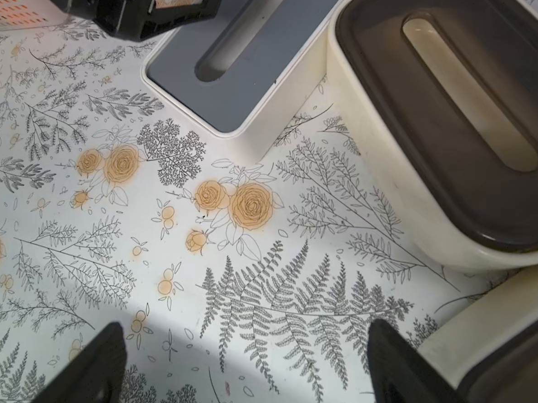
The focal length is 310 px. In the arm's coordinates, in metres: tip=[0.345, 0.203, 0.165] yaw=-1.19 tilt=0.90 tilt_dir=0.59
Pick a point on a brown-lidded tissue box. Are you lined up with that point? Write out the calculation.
Brown-lidded tissue box: at (487, 101)
Where the gripper would land if lowered straight down: (295, 320)
Offset right in the image ≈ 0.129 m
Offset up in the image ≈ 0.115 m
Image right, in the arm's axes = (cos(yaw), sin(yaw)) = (cos(-1.19), sin(-1.19)) = (0.372, -0.928)
Image up, in the arm's axes = (-sin(yaw), cos(yaw)) = (0.928, 0.372)
Move = offset right × image right + offset up × image up = 0.129 × (0.372, -0.928) + 0.115 × (0.928, 0.372) = (0.155, -0.077) m
New position = tip + move = (0.345, 0.203) + (0.155, -0.077) = (0.500, 0.126) m
Length of the move = √(0.155² + (-0.077)²) = 0.173 m
Lined up (within 0.02 m)? 0.173 ≥ 0.02, so no
